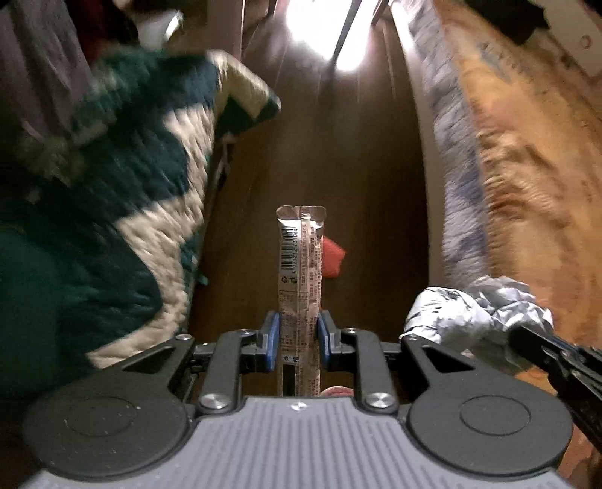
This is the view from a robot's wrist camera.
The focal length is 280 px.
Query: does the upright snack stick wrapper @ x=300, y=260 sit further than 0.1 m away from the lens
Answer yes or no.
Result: yes
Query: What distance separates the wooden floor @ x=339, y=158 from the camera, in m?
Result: 0.778 m
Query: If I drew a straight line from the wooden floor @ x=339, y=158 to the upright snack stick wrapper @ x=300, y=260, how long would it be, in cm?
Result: 68.9 cm
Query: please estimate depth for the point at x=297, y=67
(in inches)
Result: 33.3 in
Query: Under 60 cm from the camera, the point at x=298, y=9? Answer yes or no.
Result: no
